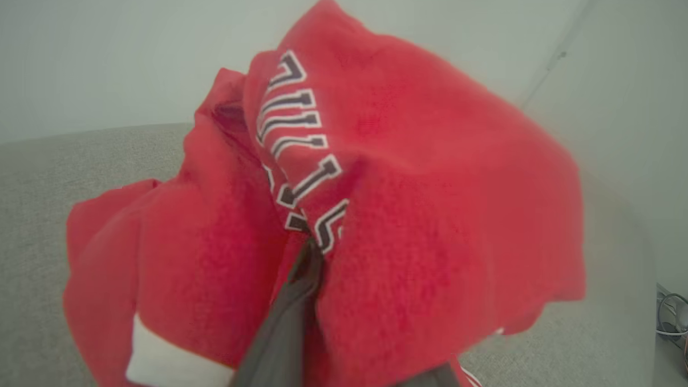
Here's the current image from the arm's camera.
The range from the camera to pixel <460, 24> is 54.7 cm.
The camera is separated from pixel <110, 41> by 32.9 cm.
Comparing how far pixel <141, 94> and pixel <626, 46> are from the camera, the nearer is pixel <141, 94>.
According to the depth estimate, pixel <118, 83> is 36.1 cm from the camera.
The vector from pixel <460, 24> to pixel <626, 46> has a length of 33.1 cm.
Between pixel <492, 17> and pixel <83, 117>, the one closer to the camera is pixel <83, 117>.
